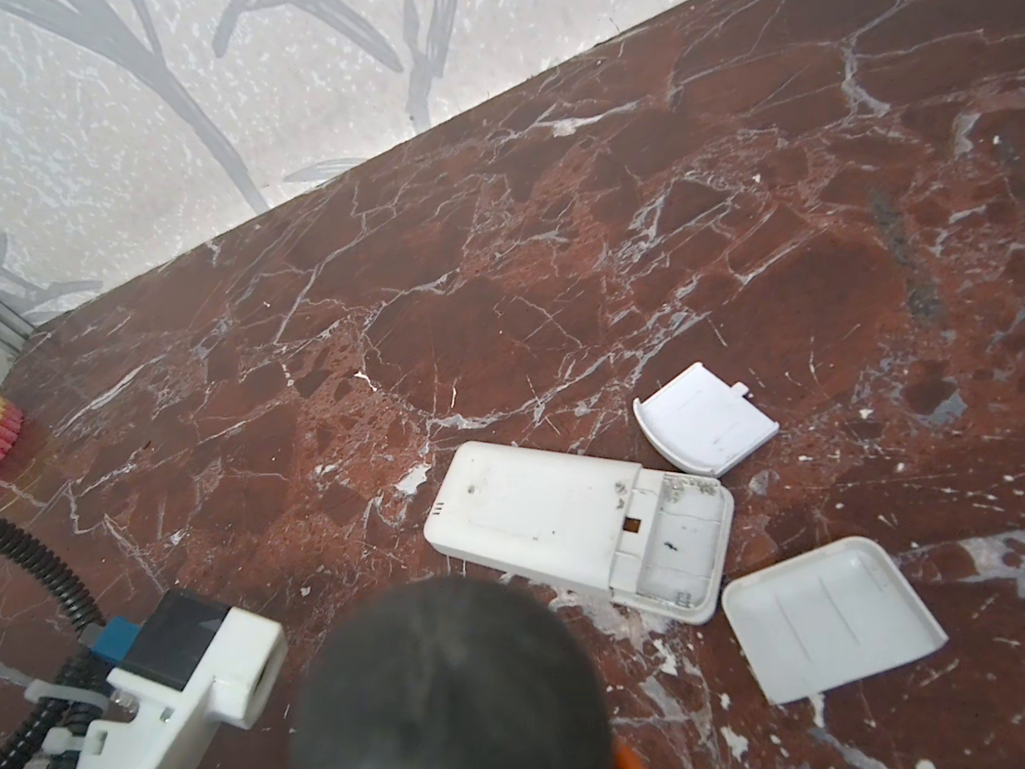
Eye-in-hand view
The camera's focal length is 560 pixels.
Would the lid at x=702, y=426 make it through a 2.1 cm-wide passage?

no

distance camera the lid at x=702, y=426
(in cm) A rough figure will do.

roughly 25 cm

